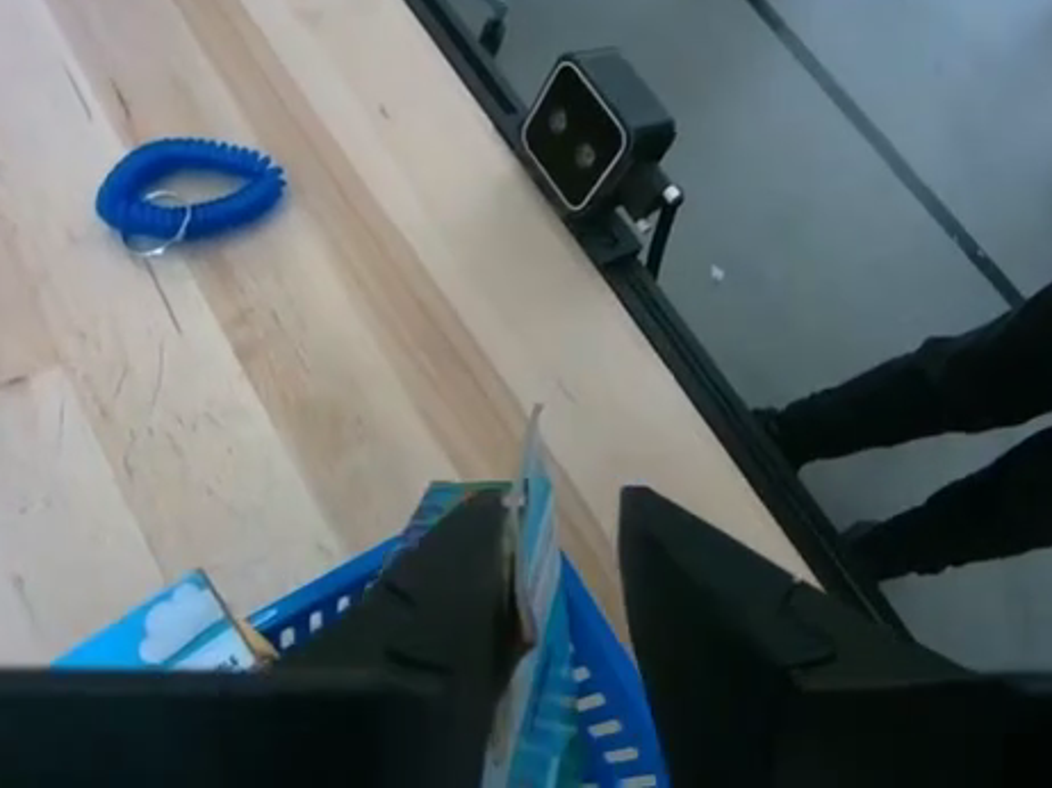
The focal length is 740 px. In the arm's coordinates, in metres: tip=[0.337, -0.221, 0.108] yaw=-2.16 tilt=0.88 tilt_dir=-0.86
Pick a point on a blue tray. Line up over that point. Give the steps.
Blue tray: at (606, 700)
Spot straight below the gripper: (411, 636)
Offset right in the picture ≈ 0.039 m
Offset up in the picture ≈ -0.019 m
Picture right, in the arm's axes = (cos(yaw), sin(yaw)) = (cos(-2.16), sin(-2.16)) = (-0.556, -0.831)
Picture up, in the arm's axes = (-sin(yaw), cos(yaw)) = (0.831, -0.556)
Move = offset right × picture right + offset up × picture up = 0.039 × (-0.556, -0.831) + (-0.019) × (0.831, -0.556) = (-0.037, -0.022) m
New position = tip + move = (0.337, -0.221) + (-0.037, -0.022) = (0.300, -0.243) m
Distance to move = √((-0.037)² + (-0.022)²) = 0.043 m
Lined up before moving (within 0.02 m)? 0.043 ≥ 0.02, so no
